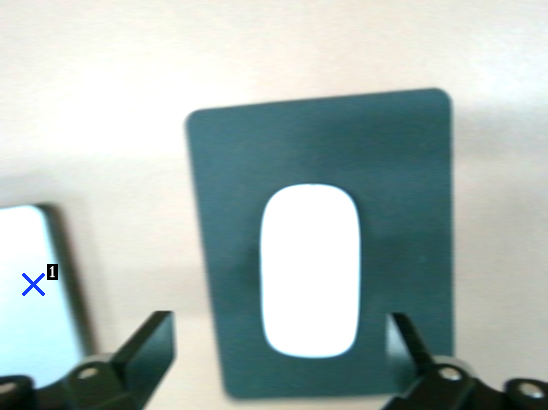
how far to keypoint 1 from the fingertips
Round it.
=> Around 18 centimeters
